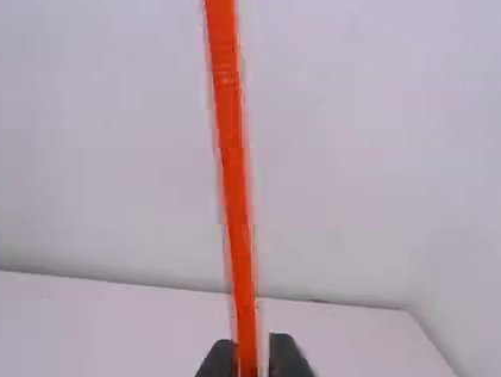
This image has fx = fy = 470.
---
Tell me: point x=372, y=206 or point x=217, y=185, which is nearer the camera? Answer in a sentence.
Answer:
It looks like point x=217, y=185 is nearer.
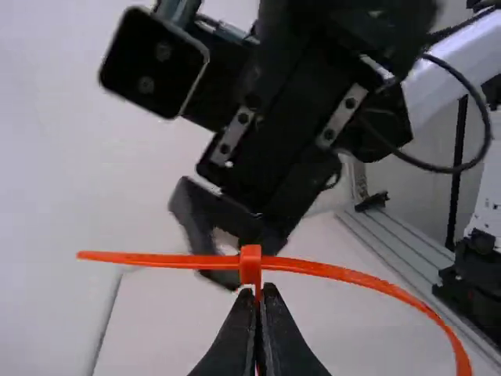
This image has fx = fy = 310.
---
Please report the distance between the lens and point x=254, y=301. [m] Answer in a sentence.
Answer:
The depth is 0.081 m.
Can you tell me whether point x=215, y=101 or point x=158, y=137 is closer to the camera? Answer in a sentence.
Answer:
Point x=215, y=101 is closer.
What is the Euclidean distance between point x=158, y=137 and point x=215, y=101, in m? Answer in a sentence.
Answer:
I'd say 0.695 m.
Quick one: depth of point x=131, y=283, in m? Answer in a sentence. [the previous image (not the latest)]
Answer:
The depth is 0.622 m.
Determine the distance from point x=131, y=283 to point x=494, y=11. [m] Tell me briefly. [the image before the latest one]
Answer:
About 0.586 m.
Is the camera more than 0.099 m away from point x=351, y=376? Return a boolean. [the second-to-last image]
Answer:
False
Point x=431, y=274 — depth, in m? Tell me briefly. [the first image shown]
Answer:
Roughly 0.903 m from the viewpoint.
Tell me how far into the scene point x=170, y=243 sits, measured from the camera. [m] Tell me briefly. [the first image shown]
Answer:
Close to 0.608 m.
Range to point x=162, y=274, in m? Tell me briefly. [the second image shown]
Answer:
Close to 0.880 m.
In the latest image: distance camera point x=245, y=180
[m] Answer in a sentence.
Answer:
It's about 0.169 m away.
